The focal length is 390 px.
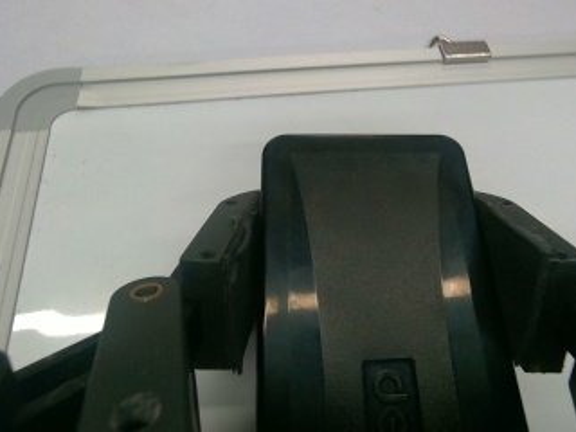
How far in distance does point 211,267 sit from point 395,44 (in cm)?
13.7

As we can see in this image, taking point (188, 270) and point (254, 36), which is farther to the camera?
point (254, 36)

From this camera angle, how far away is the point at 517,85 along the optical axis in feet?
0.445

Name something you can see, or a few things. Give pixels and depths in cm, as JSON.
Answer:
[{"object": "black eraser", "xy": [364, 270], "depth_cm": 7.8}]

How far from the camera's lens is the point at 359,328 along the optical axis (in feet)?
0.238

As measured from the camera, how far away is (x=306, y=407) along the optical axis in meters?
0.067

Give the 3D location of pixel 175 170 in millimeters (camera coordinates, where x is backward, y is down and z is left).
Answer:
(-126, -14, 35)

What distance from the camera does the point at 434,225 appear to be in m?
0.082

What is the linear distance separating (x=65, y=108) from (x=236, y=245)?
0.094 meters

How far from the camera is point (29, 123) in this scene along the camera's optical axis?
131 mm

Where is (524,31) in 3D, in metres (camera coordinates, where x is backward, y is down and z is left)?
(-0.164, -0.082, -0.105)

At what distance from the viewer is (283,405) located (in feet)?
0.222

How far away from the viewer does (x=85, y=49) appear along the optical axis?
6.37 inches

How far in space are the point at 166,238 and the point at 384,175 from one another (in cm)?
6.6

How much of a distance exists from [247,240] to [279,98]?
0.071 meters

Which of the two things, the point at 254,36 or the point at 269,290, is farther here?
the point at 254,36

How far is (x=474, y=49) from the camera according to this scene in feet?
0.451

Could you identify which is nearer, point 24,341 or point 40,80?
point 24,341
